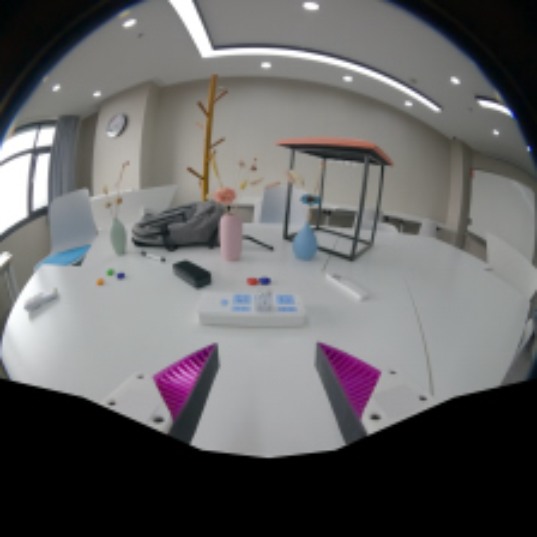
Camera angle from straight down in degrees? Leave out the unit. 66
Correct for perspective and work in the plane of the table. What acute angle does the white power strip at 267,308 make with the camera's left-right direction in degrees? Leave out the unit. 4
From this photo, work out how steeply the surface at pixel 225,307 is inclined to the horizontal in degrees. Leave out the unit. 3
